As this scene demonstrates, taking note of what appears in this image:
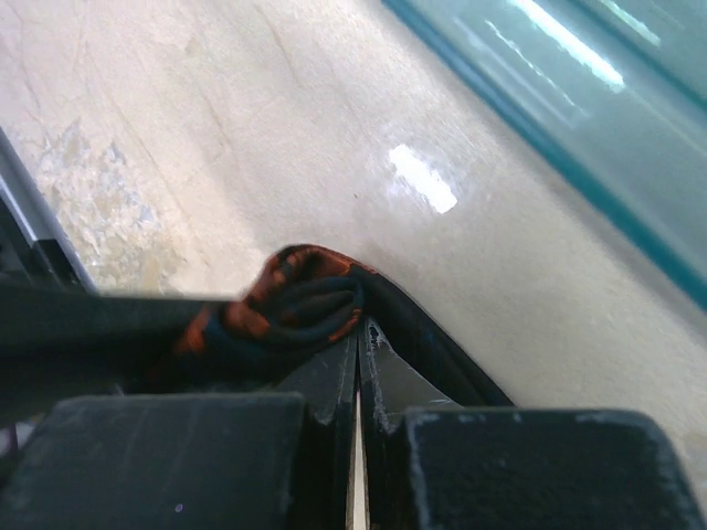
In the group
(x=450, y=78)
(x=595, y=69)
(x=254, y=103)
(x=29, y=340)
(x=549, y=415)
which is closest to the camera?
(x=549, y=415)

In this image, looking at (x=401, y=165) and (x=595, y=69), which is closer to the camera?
(x=595, y=69)

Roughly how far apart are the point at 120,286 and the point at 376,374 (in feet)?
0.682

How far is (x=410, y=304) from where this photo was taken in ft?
0.468

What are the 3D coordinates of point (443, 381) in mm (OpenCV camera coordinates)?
(25, 34, 136)

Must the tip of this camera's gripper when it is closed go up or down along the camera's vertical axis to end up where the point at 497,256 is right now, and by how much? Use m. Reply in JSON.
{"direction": "up", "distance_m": 0.022}

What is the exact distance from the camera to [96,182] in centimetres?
24.3

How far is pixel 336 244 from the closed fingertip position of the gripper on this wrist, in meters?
0.030

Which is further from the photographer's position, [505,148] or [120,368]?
[505,148]

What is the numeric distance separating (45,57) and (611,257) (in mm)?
314

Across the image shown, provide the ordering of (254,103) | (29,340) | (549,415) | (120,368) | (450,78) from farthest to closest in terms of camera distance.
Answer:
(254,103), (450,78), (120,368), (29,340), (549,415)

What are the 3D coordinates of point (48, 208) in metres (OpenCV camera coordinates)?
(-0.206, -0.042, 0.281)

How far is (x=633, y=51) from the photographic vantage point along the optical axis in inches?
4.07

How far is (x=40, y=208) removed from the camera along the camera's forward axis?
0.287 metres

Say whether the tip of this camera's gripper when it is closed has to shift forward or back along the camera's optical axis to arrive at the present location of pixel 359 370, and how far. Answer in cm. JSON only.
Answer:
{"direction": "back", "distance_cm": 5.3}

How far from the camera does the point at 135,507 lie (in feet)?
0.094

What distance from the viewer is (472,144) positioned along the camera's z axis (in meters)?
0.127

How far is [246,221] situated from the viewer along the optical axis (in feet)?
0.598

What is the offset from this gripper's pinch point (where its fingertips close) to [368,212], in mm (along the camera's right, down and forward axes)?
(3, -38, 0)

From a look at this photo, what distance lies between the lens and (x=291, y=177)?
0.545ft

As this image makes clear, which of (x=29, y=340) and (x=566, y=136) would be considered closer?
(x=29, y=340)

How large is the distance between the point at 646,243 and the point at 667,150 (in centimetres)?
2.3

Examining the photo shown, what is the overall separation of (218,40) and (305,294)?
12.4cm

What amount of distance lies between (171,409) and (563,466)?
0.029m

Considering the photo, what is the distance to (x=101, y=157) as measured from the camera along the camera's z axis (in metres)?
0.237

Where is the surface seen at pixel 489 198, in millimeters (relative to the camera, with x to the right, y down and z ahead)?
(37, -22, 127)

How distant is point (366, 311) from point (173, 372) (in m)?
0.063
